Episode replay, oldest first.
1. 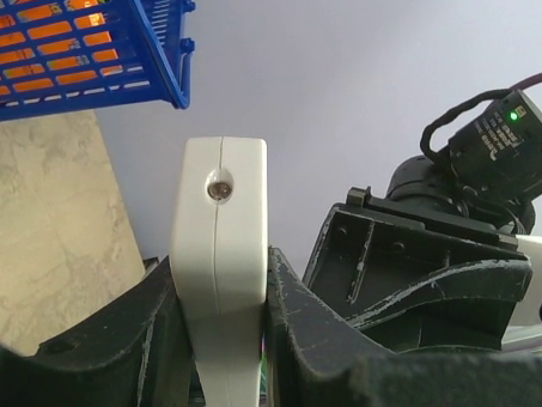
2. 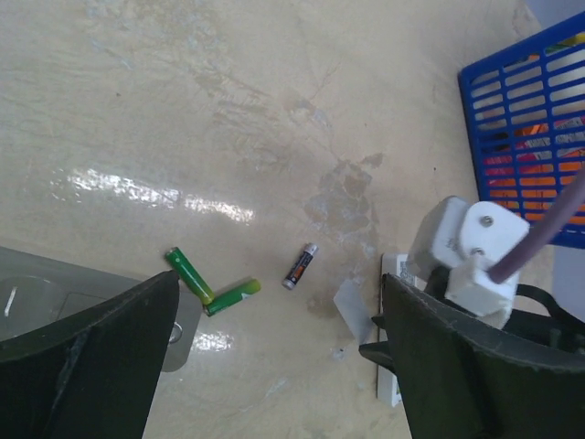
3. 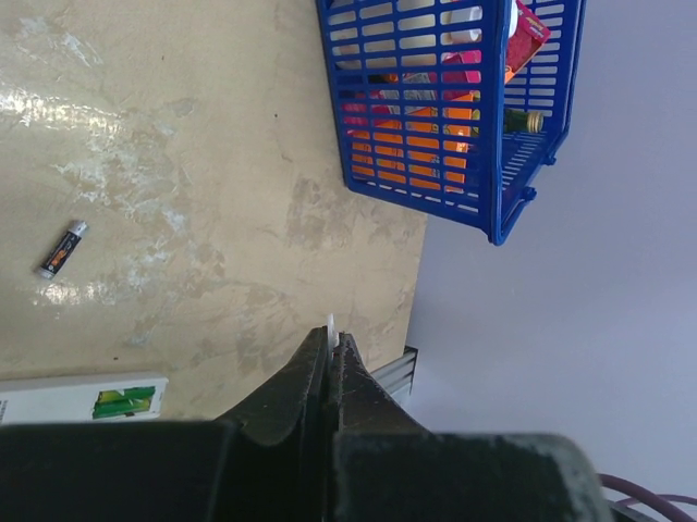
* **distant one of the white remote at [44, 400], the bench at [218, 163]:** bench
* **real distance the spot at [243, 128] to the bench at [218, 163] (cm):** 4.3
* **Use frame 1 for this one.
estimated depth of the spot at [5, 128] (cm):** 48.4
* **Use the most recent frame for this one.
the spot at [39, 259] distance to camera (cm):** 27.1
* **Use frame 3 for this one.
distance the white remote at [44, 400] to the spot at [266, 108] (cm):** 29.9
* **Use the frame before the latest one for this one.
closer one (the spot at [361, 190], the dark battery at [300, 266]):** dark battery at [300, 266]
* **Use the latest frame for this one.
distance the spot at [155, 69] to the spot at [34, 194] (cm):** 12.3
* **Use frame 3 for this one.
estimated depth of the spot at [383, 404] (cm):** 8.1
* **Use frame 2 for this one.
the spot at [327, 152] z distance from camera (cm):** 31.7
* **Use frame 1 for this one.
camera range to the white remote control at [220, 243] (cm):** 9.4
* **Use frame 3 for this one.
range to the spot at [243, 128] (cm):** 39.0
